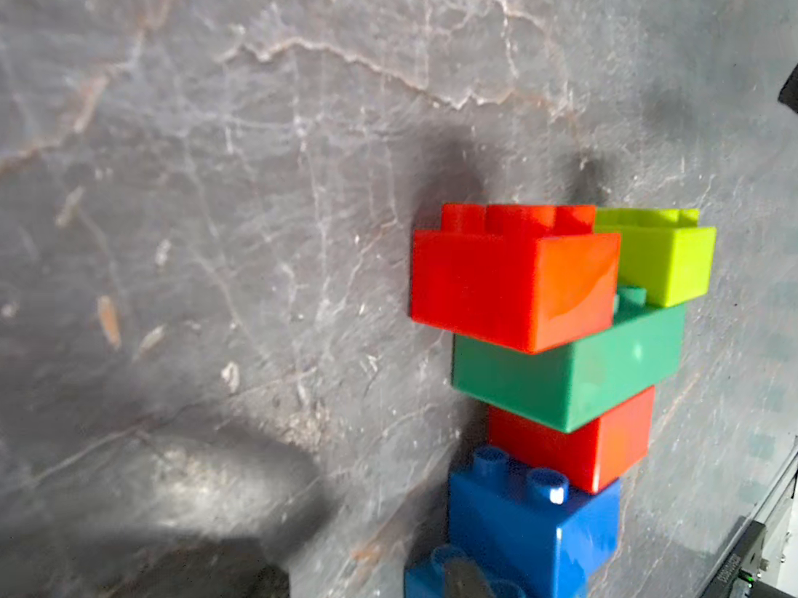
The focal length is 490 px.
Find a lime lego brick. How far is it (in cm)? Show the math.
Location: (665, 246)
Edge pixels: (655, 209), (655, 305)
Span in the image = 305 - 209 = 96 px
True span: about 2.5 cm
Distance from the camera = focal length * true span / span in the image = 490 * 2.5 / 96 = 12.8 cm
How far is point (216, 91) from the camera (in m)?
0.08
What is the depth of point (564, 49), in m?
0.14
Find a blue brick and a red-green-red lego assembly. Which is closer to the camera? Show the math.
Blue brick: at (535, 528), depth: about 11.4 cm
Red-green-red lego assembly: at (515, 270), depth: about 9.2 cm
Compare the depths: 9.2 < 11.4
Closer: red-green-red lego assembly
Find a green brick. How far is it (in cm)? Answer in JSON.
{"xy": [559, 386], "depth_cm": 10.5}
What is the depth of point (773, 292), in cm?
35.8
